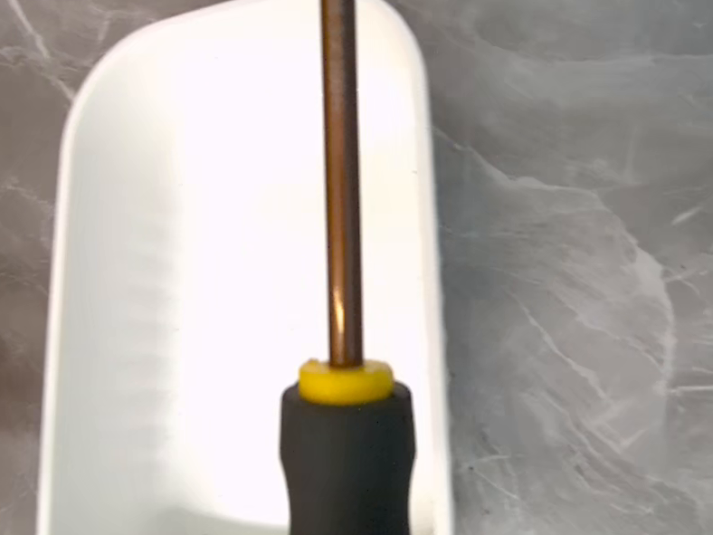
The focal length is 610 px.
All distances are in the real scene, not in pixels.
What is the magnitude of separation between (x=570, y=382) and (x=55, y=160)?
0.304m

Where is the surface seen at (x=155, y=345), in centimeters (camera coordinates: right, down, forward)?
(-9.8, 3.5, 30.1)

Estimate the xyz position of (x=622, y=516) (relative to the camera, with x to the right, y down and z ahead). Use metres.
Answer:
(0.102, 0.088, 0.233)

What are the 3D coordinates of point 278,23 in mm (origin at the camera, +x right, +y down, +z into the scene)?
(-33, -96, 254)

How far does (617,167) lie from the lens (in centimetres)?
25.1

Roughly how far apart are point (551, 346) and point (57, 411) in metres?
0.202

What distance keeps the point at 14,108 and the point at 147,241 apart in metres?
0.154

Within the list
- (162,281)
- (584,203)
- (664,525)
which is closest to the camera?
(664,525)

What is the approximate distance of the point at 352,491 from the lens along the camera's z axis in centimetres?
8.1

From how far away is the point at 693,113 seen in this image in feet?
0.801

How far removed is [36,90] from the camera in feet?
1.226

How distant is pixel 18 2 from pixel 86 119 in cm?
18.3

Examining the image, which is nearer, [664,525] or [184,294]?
[664,525]

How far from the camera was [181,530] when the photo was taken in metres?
0.292

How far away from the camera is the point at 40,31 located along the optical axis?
0.381 m

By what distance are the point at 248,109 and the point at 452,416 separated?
171mm

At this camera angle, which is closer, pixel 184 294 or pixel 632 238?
pixel 632 238

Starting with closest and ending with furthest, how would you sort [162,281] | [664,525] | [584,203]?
[664,525], [584,203], [162,281]

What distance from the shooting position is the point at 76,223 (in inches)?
10.49

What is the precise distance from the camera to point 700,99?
0.802 feet

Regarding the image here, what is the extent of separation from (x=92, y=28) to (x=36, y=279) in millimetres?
143

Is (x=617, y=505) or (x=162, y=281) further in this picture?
(x=162, y=281)

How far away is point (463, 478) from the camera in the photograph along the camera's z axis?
254mm
